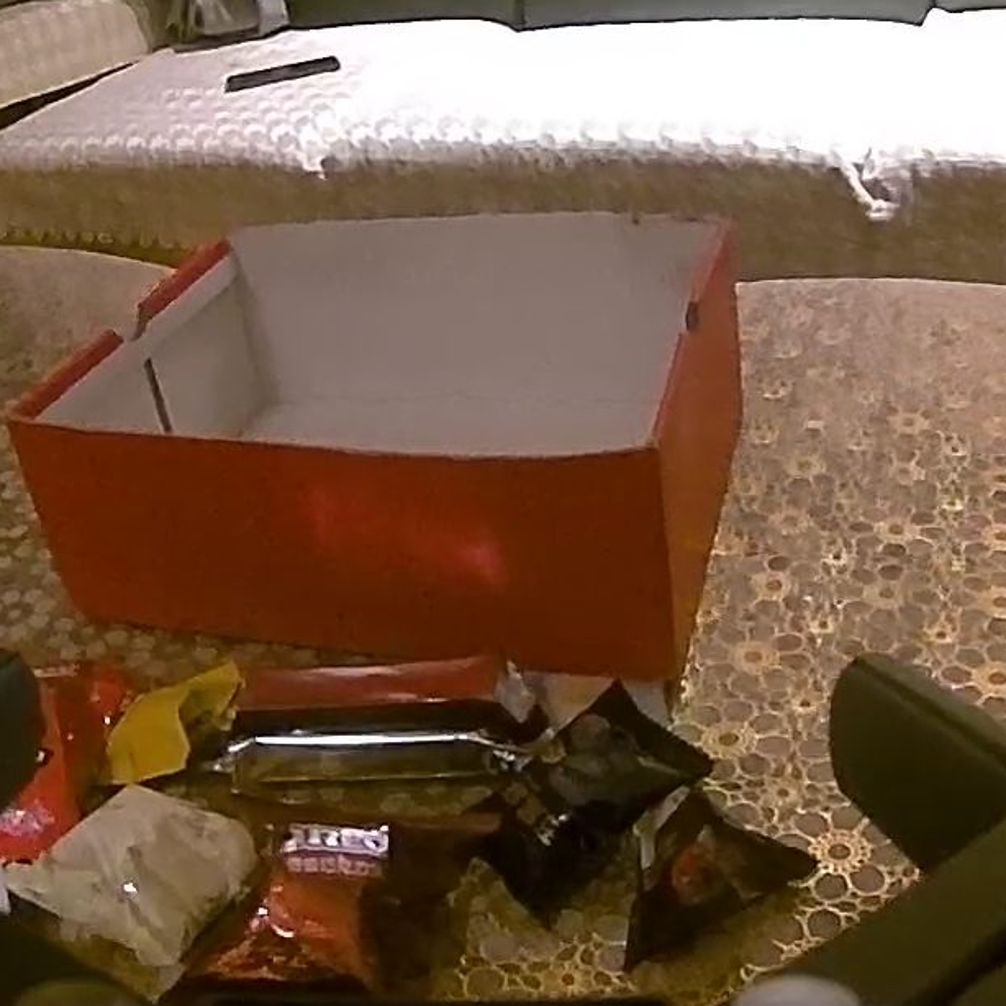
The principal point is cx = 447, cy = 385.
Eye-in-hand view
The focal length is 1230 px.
> Suppose the camera sits at the origin with axes x right, y down, z forward. Where, in cm, is the black packet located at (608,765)?
(5.5, 12.5, 38.1)
